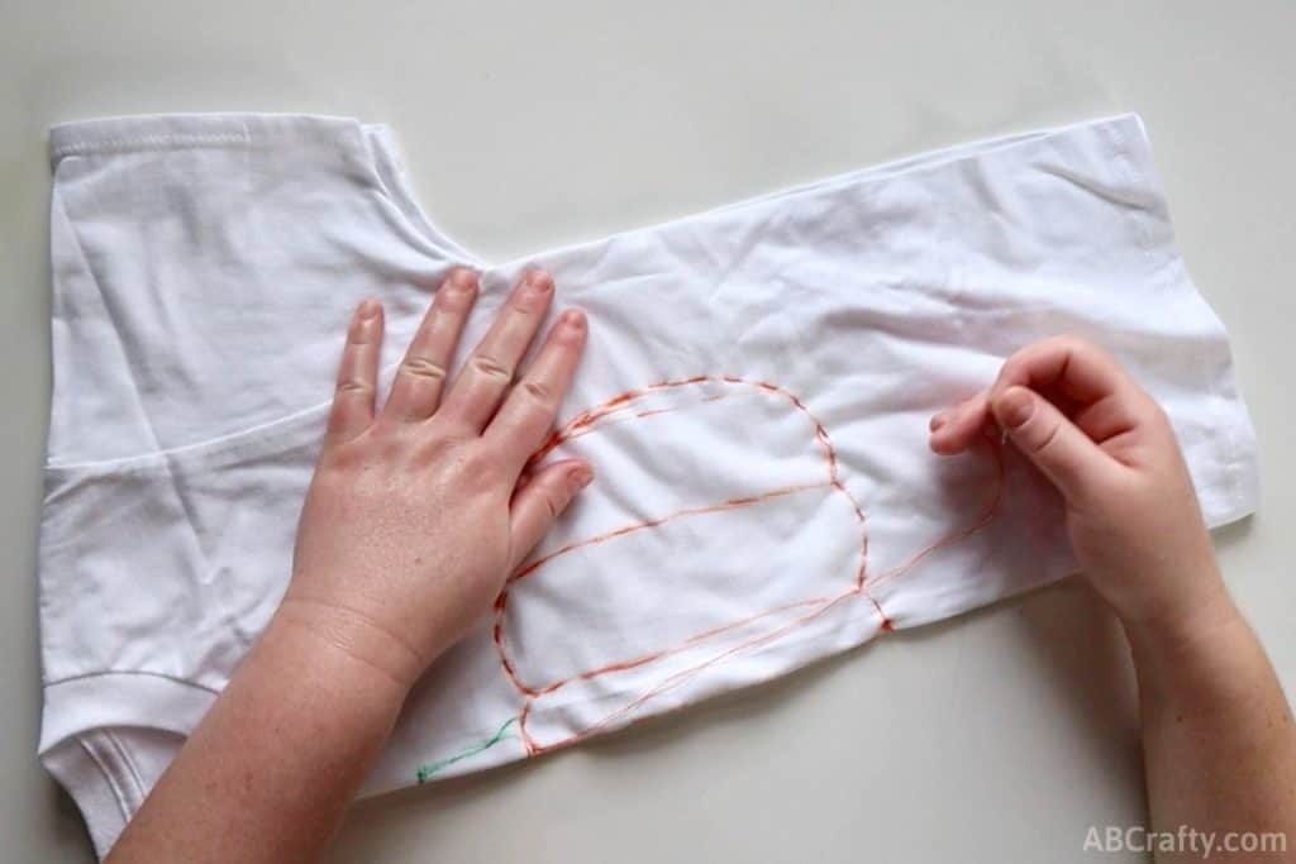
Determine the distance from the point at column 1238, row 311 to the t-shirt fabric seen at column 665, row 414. 26.2 cm
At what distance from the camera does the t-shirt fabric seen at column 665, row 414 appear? 65.0 cm
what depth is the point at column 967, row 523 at 65.6 cm
